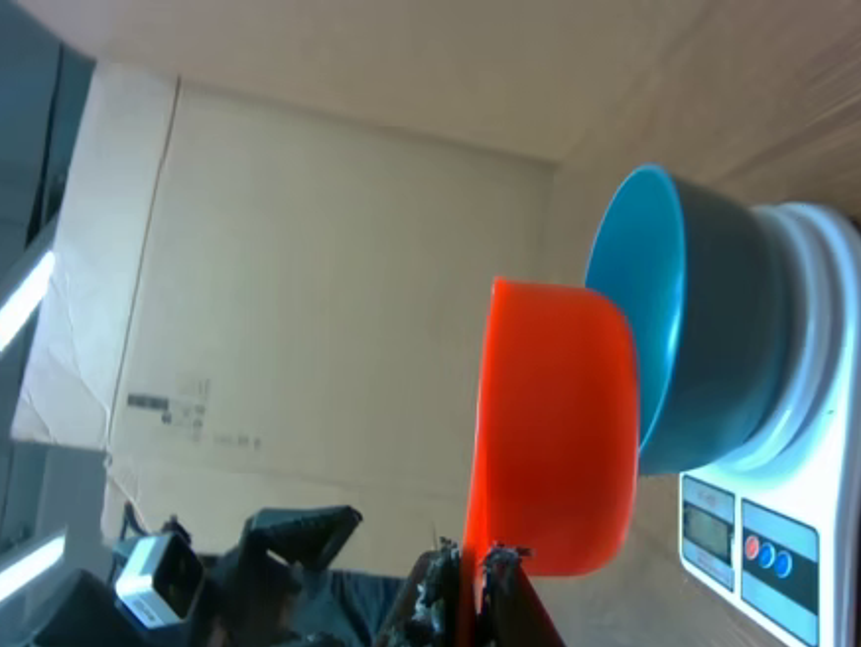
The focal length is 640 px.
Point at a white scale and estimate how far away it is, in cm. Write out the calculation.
Pixel: (769, 502)
Edges: (761, 625), (802, 203)
Size in pixels = √((802 - 761)² + (625 - 203)²) = 424 px
Real size ≈ 21.8 cm
Distance = focal length · real size / size in pixels = 640 · 21.8 / 424 = 32.9 cm
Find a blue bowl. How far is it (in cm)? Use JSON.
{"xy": [684, 267], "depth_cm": 26.6}
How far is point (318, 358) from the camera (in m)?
1.119
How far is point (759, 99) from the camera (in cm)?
44.0
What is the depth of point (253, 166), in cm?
107.4
